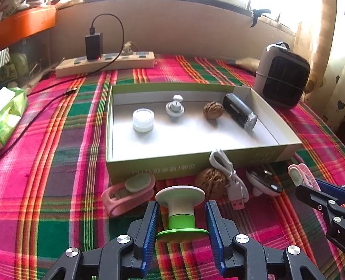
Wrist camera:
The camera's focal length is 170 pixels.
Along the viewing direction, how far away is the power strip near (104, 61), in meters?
approximately 0.360 meters
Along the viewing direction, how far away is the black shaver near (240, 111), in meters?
approximately 0.243 meters
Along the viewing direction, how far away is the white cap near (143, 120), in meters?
approximately 0.206 meters
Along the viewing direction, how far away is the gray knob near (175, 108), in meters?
approximately 0.234 meters
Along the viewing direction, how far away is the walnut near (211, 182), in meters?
approximately 0.139 meters
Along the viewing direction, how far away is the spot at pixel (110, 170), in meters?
approximately 0.138 meters
